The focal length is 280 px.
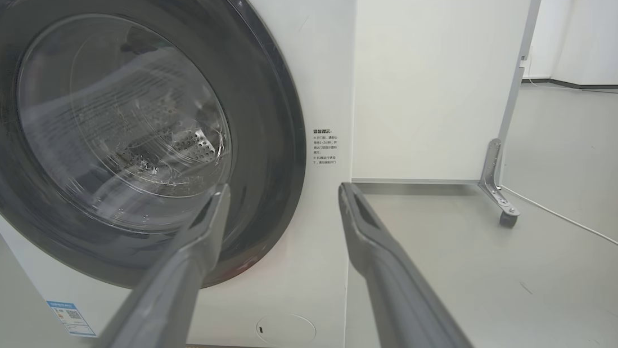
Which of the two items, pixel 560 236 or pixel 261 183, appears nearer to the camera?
pixel 261 183

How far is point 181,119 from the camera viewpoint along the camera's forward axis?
39.6cm

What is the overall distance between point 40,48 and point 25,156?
6.35 inches

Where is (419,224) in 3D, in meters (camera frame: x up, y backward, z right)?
(-0.178, -0.991, 0.387)

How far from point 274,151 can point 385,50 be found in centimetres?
74.0

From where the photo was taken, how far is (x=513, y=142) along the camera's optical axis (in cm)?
162.8

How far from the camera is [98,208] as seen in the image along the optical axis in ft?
1.390

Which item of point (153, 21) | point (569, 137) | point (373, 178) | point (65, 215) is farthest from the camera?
point (569, 137)

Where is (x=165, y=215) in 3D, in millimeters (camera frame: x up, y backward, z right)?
(-66, -429, -231)

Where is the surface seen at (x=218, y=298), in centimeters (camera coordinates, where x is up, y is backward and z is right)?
(-22.1, -47.5, -16.2)

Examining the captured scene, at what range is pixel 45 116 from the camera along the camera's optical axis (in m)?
0.374

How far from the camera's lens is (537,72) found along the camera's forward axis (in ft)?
8.798

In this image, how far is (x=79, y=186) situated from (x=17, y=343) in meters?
0.540

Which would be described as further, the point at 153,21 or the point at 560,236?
the point at 560,236

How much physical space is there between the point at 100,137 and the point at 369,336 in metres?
0.646

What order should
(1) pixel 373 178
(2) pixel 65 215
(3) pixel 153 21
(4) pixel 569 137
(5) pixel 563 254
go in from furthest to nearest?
(4) pixel 569 137 → (1) pixel 373 178 → (5) pixel 563 254 → (2) pixel 65 215 → (3) pixel 153 21

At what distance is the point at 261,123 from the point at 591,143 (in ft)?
6.709

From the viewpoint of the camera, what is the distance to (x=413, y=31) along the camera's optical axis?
35.02 inches

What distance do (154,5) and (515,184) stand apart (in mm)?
1393

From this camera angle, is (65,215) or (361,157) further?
(361,157)

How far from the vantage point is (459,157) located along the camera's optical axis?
104.1cm

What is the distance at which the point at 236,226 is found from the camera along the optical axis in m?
0.397

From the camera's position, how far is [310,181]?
0.384m
